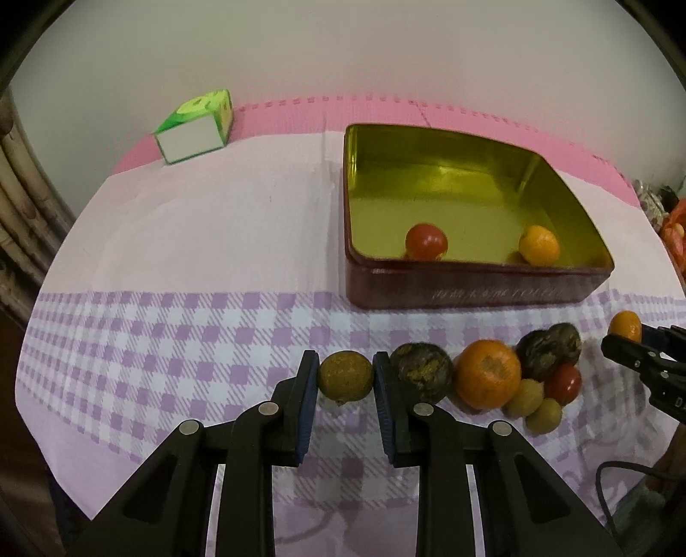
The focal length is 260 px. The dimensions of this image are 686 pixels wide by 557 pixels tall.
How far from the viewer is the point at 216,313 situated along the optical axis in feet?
0.56

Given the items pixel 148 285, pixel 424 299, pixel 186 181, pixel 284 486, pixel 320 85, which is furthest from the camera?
pixel 320 85

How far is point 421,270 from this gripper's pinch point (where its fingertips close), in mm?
61

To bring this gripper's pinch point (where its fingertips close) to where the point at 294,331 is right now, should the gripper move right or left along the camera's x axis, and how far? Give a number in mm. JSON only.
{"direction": "left", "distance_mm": 32}

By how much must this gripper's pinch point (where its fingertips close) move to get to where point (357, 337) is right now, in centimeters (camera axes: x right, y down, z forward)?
(0.9, -0.4, 3.3)

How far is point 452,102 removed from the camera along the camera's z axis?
0.38 metres

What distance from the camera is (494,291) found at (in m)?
0.15

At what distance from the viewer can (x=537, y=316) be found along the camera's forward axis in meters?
0.17

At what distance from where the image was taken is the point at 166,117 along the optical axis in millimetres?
370

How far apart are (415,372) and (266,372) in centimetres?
8.7

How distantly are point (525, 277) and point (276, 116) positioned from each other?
40.7 centimetres

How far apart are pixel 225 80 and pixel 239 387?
19.93 inches

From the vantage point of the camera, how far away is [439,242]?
0.17 meters

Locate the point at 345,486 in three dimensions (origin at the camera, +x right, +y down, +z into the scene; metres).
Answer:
(0.001, 0.108, 0.116)

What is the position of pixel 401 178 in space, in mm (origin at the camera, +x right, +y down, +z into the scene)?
(59, -113, 250)

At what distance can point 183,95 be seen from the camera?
0.34 meters

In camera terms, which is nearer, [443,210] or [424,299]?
[424,299]

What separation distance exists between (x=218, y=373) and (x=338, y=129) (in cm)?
32.7

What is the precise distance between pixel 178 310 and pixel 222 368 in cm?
6.4

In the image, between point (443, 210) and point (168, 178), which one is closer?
point (443, 210)

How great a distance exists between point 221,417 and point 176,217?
20.5cm

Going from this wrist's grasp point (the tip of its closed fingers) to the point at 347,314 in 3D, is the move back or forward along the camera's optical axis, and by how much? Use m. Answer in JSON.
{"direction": "forward", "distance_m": 0.042}

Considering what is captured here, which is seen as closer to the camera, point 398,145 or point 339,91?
point 398,145

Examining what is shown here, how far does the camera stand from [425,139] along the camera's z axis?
0.773ft

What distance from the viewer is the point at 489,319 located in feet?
0.55

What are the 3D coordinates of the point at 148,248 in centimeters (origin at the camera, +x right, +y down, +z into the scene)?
(-19.4, -4.0, 20.8)

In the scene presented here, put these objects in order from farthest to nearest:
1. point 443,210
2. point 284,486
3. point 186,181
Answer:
point 186,181 → point 443,210 → point 284,486
